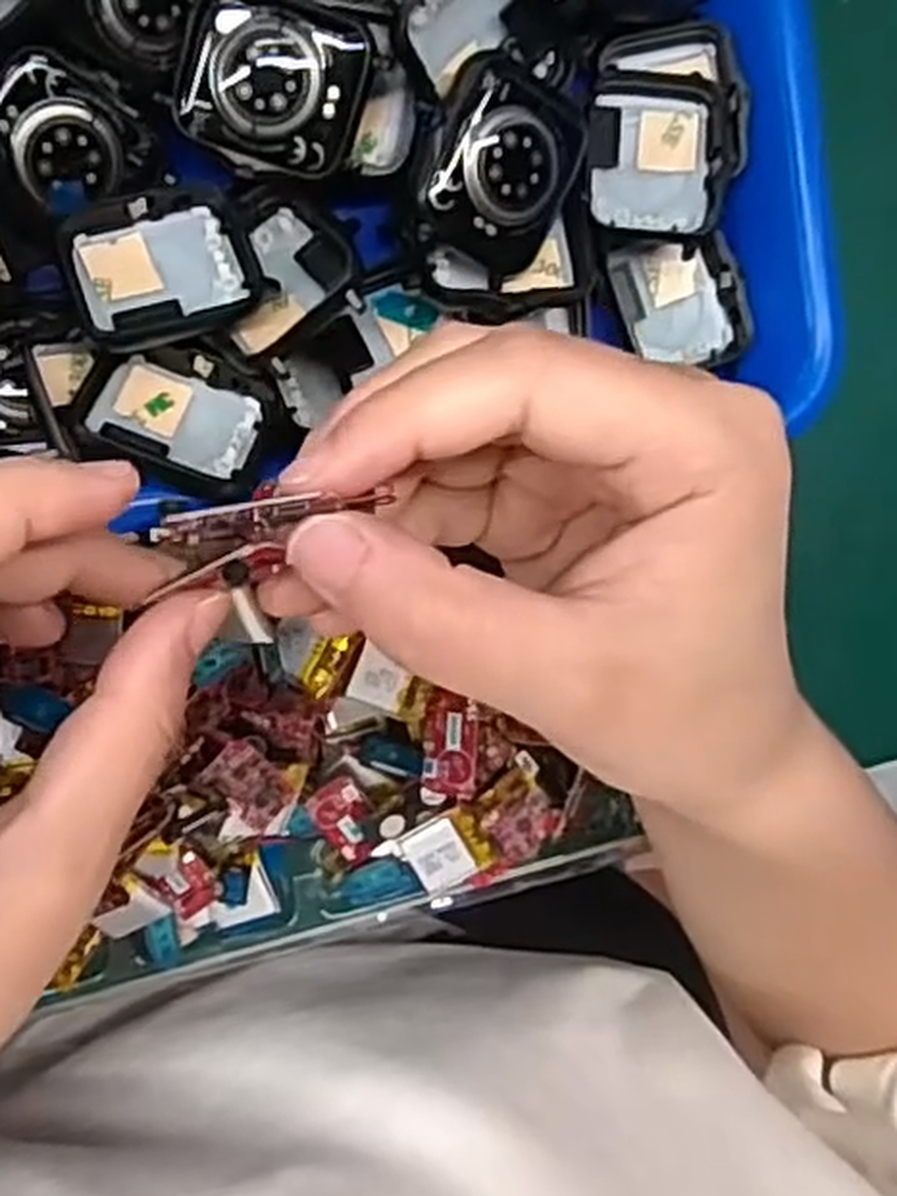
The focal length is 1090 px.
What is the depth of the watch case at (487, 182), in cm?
25.0
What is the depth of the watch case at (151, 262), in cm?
24.7
